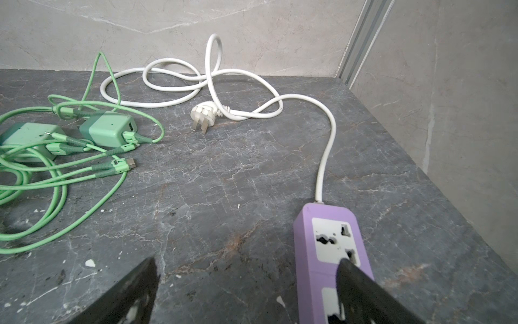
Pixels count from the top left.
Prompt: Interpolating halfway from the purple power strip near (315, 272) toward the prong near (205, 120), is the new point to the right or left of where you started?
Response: left

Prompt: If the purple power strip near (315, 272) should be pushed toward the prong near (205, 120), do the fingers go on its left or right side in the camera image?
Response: right

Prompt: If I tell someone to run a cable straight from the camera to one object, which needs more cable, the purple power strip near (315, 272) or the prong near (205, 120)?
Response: the prong

